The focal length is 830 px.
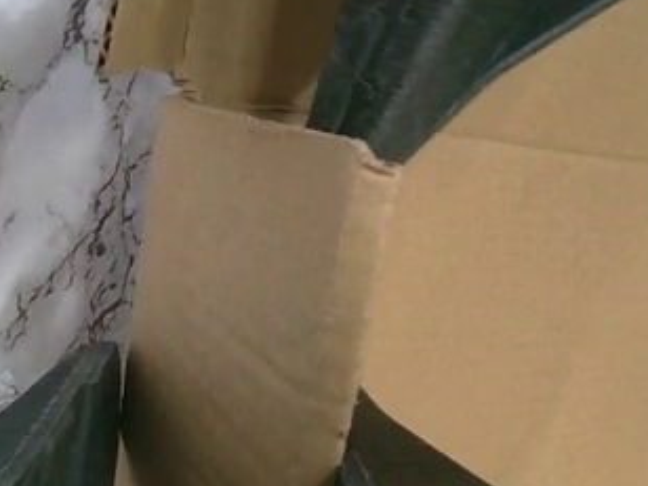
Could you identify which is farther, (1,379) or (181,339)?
(1,379)

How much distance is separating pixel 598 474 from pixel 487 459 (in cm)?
4.7

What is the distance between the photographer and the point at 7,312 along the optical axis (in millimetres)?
186

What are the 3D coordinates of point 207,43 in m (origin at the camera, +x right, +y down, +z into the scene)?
(-0.020, -0.034, 0.139)

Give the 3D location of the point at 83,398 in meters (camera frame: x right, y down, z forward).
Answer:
(-0.033, 0.022, 0.111)

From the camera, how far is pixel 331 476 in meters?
0.09

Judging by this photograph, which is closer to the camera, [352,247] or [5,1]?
[352,247]

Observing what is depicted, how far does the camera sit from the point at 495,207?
19.7 centimetres

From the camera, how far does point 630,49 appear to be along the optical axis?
0.21m

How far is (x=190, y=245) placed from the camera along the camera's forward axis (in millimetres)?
127

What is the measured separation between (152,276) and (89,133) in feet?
0.26

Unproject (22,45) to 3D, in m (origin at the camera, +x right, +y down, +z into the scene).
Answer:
(-0.075, -0.049, 0.199)

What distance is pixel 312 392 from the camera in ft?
0.31

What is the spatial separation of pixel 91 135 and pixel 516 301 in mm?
114

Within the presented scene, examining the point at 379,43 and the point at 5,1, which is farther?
the point at 5,1

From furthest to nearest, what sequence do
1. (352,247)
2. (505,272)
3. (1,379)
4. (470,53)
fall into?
(505,272) > (1,379) > (470,53) > (352,247)

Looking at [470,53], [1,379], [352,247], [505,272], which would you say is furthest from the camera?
[505,272]

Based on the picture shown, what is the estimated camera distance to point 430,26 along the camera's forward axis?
109mm

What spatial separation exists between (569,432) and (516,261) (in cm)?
5.5

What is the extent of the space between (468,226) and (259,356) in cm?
9.8

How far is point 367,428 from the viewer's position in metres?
0.10

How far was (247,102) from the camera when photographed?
0.14m
